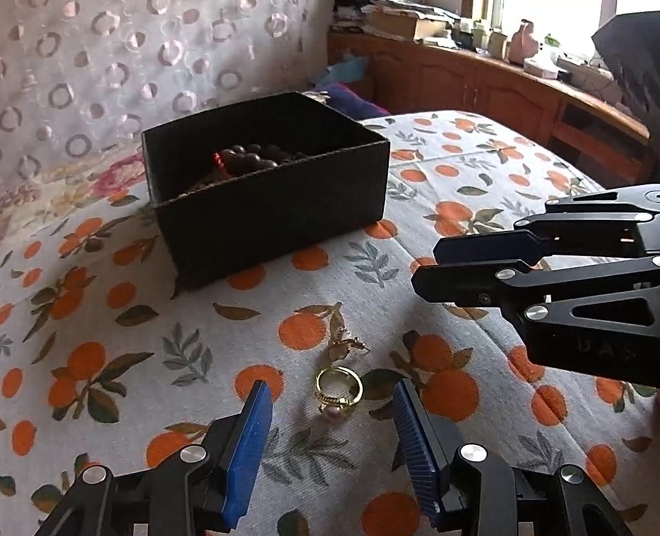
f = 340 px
### Please report the distance between the lens and the point at (491,80). In metres, please. No need to be exact.
1.12m.

### please estimate depth for the point at (320,32)
In metres, please. No need to be exact.
1.79m.

### The point at (316,252) — depth? In metres, please. No need to be exact.
0.19m.

### The point at (359,342) nearer to the lens than the point at (112,212)?
Yes.

### Quick one: depth of the point at (562,169)? In metres, please. No need to be exact.
0.30m.

